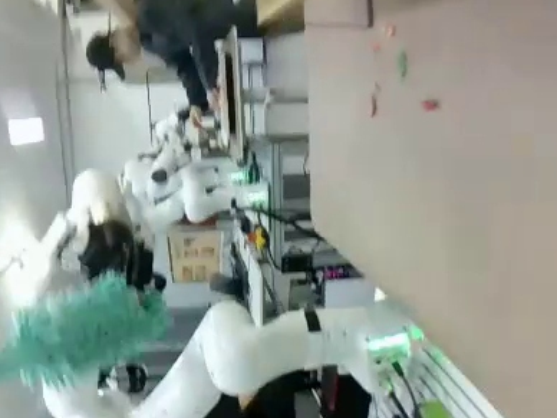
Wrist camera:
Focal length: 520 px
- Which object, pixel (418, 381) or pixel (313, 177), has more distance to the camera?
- pixel (313, 177)
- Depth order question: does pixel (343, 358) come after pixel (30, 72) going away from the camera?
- no
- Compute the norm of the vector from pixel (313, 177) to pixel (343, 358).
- approx. 14.3 in
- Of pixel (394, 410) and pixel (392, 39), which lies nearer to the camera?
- pixel (392, 39)
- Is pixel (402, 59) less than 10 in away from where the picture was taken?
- no
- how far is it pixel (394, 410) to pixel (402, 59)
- approx. 27.0 in
